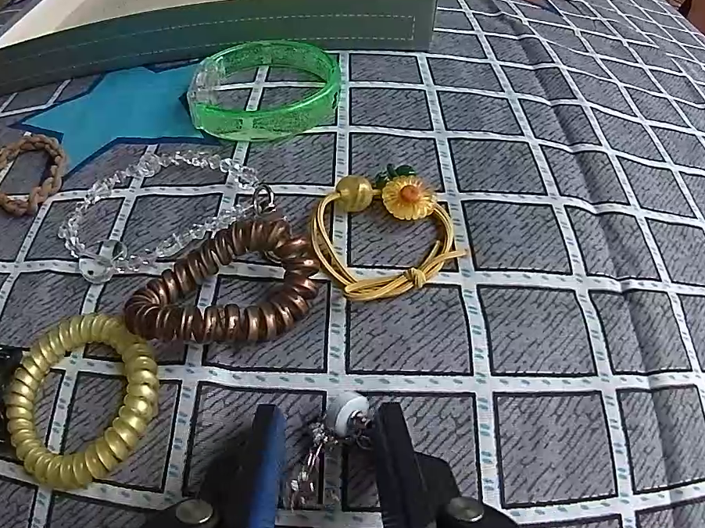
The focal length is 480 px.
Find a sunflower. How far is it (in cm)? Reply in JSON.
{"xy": [405, 194], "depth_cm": 16.6}
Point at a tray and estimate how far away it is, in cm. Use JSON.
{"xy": [352, 11], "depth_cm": 22.5}
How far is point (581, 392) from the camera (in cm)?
13.2
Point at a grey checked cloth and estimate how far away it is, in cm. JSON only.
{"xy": [643, 353], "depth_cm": 13.8}
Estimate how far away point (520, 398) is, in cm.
13.2
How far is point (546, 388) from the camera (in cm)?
13.3
